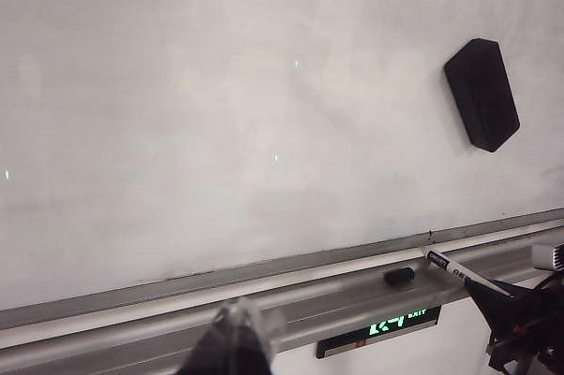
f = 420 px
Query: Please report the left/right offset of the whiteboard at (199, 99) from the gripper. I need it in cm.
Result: left by 5.1
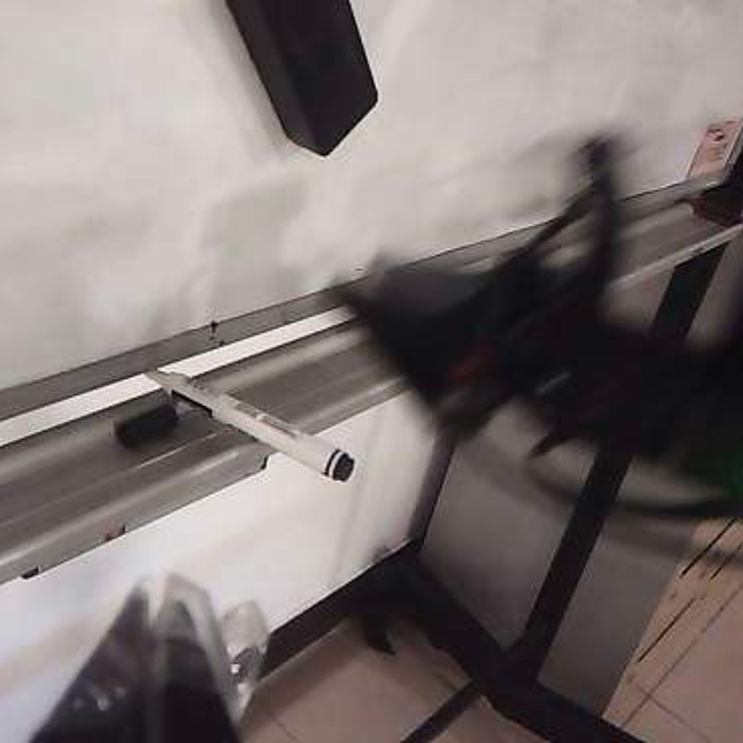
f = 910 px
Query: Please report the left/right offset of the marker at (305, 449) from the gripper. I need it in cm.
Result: right by 4.1
